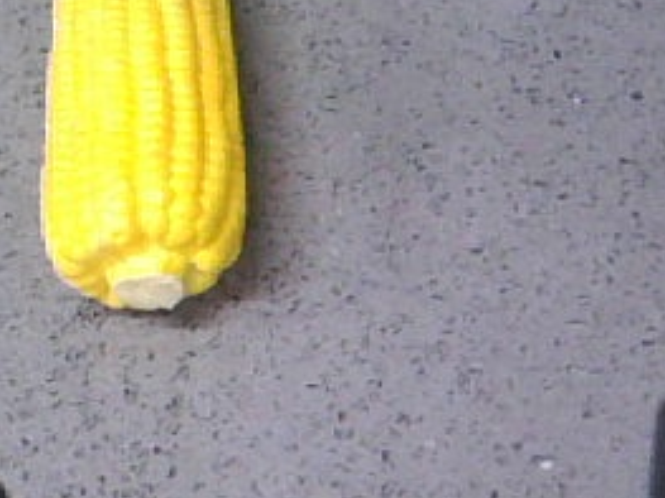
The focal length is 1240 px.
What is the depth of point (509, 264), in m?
0.33
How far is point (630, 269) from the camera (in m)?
0.33
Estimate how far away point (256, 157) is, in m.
0.35
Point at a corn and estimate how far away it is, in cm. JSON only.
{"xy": [145, 193], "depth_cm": 29.6}
